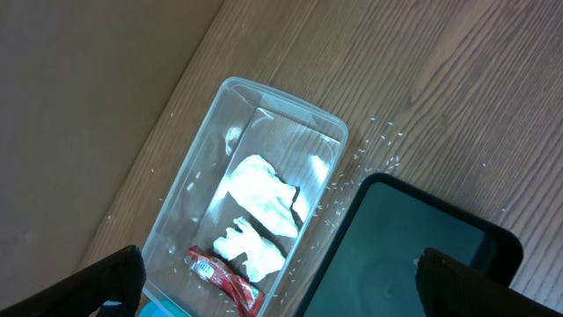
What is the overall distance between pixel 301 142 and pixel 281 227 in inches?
5.24

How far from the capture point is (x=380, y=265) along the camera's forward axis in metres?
0.381

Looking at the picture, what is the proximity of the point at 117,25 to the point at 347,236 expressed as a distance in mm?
436

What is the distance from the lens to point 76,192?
47.2cm

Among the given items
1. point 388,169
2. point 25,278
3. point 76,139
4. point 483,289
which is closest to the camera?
point 483,289

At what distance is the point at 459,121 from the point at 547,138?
9.7 cm

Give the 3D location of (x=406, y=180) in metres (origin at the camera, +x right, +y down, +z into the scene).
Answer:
(0.175, 0.031, 0.390)

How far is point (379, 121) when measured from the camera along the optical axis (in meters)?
0.412

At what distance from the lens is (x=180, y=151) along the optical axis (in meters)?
0.515

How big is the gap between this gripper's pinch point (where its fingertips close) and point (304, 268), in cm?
34.8

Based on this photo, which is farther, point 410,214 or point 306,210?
point 306,210

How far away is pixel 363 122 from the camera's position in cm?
41.8

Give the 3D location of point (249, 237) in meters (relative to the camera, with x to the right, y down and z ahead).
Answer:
(-0.043, 0.117, 0.418)

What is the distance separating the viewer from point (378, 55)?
42.5cm

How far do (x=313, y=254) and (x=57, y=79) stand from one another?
0.417 m

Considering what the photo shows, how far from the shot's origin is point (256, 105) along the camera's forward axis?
46.2cm

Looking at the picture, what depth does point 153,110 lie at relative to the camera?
523 millimetres

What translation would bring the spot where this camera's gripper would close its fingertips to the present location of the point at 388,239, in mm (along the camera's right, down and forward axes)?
(147, 75, 287)

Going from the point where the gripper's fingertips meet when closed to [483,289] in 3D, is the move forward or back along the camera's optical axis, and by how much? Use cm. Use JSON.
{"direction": "back", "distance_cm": 2.9}

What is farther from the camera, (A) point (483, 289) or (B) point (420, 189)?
(B) point (420, 189)

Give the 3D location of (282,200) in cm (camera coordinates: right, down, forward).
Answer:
(0.6, 6.3, 41.9)

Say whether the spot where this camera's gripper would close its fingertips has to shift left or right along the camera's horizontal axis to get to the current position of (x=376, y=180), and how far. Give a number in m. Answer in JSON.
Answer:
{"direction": "right", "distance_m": 0.137}

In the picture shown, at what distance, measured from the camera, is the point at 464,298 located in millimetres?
71

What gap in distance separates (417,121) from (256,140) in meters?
0.242

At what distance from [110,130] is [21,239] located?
0.681 ft

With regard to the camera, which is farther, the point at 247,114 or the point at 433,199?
the point at 247,114

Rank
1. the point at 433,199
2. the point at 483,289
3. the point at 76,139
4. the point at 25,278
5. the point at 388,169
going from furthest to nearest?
the point at 25,278
the point at 76,139
the point at 388,169
the point at 433,199
the point at 483,289
